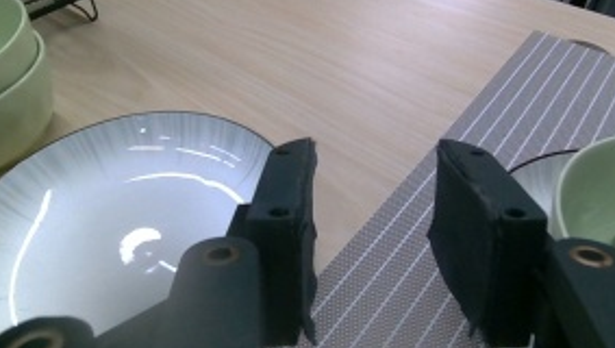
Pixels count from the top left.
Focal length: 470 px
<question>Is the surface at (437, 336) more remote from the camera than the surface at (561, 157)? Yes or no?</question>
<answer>No</answer>
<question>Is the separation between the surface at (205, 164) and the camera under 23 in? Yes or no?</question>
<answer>Yes</answer>
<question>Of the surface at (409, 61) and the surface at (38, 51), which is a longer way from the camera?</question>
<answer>The surface at (409, 61), it's more distant.</answer>
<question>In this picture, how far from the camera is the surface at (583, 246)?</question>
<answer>2.7 in, roughly.</answer>
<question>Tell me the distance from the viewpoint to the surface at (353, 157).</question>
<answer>It's roughly 12.8 in from the lens.</answer>
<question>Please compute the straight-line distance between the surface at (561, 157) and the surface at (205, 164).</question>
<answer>It's about 8.5 in.</answer>
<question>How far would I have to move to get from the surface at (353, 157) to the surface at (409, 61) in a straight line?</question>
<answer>~4.9 in</answer>
